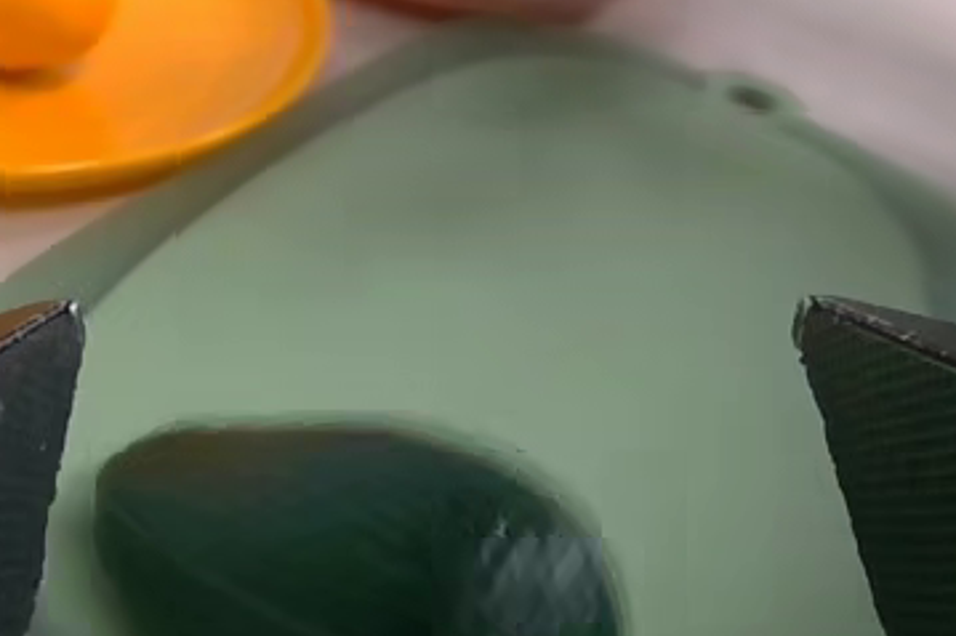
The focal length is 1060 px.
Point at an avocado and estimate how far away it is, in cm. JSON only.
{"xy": [390, 624], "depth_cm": 13.7}
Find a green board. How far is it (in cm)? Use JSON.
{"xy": [544, 251], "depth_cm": 27.3}
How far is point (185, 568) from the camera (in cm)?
15.4
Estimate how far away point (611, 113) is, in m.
0.34
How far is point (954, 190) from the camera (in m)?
0.34
